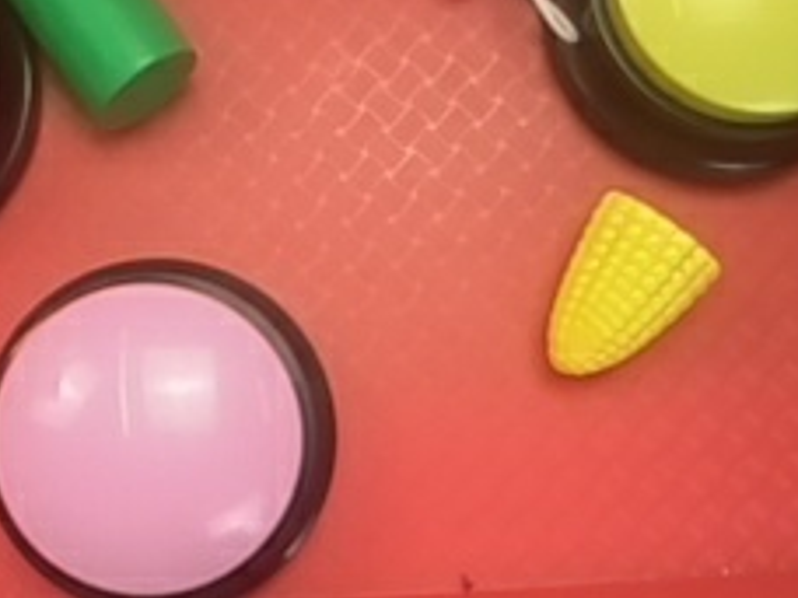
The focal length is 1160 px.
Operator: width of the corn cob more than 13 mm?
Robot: Yes
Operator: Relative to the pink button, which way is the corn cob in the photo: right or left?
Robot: Right
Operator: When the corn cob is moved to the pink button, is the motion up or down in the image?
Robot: Down
